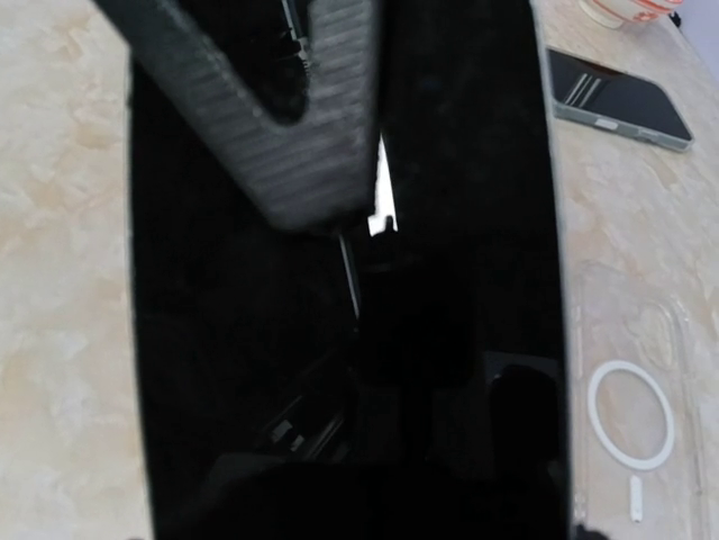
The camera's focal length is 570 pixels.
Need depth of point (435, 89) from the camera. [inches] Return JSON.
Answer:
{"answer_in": 3.3}
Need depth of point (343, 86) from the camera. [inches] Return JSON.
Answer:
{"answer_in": 3.1}
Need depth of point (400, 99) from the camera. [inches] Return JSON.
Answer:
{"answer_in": 3.4}
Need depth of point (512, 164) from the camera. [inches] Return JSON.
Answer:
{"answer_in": 3.3}
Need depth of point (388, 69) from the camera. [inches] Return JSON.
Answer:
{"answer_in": 3.3}
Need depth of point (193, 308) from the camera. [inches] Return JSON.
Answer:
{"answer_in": 3.5}
